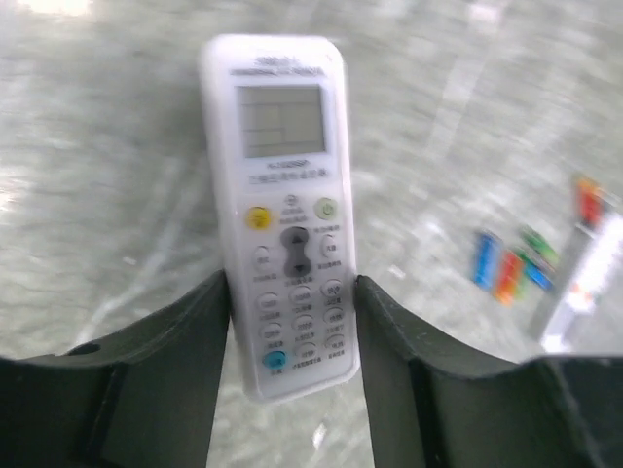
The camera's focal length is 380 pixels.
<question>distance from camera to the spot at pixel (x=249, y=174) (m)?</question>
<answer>0.122 metres</answer>
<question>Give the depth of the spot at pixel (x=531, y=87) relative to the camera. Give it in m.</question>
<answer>0.254 metres</answer>
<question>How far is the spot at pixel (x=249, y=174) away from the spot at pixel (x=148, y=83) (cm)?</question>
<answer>6.7 centimetres</answer>
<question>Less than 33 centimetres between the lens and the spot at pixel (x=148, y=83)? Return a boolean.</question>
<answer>true</answer>
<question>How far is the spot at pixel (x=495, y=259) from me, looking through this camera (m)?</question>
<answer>0.308 metres</answer>
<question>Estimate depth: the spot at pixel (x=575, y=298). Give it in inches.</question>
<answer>14.1 inches</answer>
